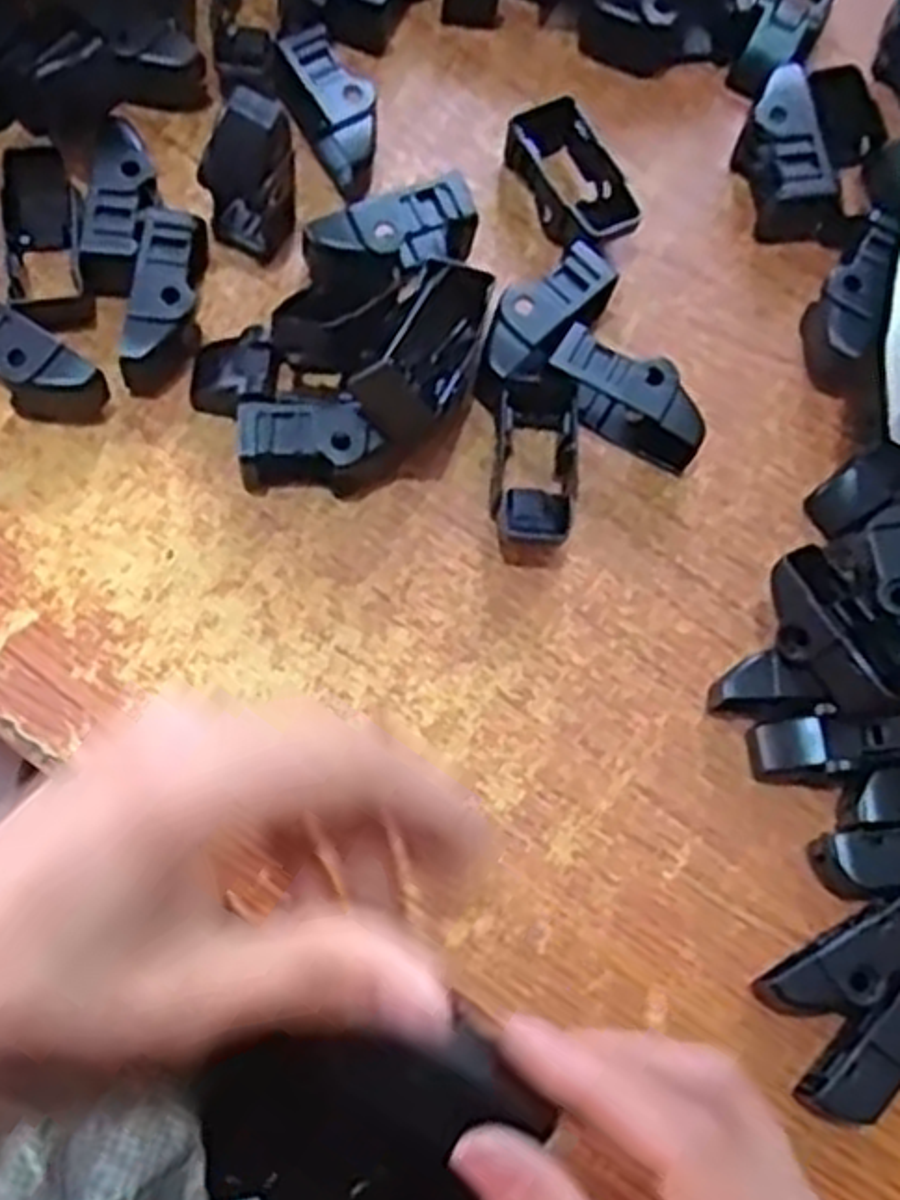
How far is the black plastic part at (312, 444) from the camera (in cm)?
34.2
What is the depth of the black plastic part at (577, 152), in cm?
36.9
